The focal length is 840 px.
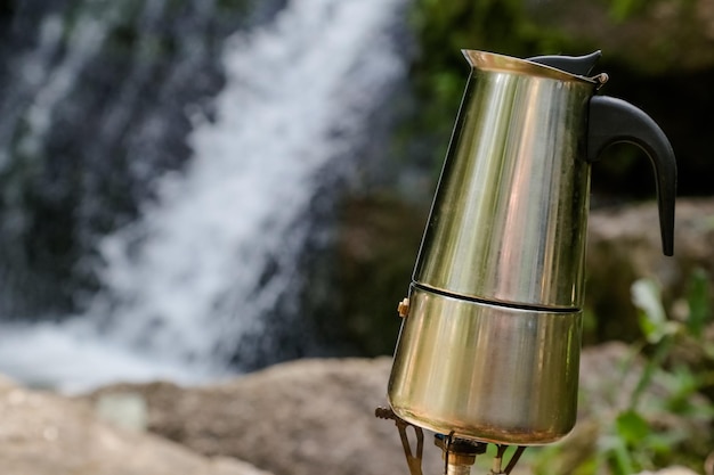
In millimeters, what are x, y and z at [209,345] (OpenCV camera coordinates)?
(-994, 729, 5641)

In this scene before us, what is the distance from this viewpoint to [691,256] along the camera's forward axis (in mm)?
3883

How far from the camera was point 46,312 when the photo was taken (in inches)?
260

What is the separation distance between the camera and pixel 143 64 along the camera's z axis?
7215mm

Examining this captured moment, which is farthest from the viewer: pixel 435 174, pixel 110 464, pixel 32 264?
pixel 32 264

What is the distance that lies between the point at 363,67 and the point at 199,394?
4154mm

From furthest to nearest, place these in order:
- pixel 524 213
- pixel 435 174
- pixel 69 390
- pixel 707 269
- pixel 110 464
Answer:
pixel 435 174, pixel 69 390, pixel 707 269, pixel 110 464, pixel 524 213

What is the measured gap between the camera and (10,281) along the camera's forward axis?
22.9 feet

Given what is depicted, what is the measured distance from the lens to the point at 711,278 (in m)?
3.82

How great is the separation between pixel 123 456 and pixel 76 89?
598cm

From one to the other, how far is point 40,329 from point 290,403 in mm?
4084

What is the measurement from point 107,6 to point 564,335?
7319mm

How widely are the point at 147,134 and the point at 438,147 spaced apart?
2.55 metres

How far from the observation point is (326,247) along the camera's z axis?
587 centimetres

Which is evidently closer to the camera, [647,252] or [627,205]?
[647,252]

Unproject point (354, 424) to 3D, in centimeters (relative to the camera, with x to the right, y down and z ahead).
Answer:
(-1, 61, 272)

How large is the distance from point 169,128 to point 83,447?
5190 millimetres

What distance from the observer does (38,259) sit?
6.95 metres

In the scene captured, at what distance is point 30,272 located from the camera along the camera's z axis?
6.94 metres

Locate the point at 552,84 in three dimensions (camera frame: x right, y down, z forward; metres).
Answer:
(0.23, -0.18, 0.97)

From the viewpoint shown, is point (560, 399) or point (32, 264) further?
point (32, 264)

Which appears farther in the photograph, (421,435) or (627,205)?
(627,205)

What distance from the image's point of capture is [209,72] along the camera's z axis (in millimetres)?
6996
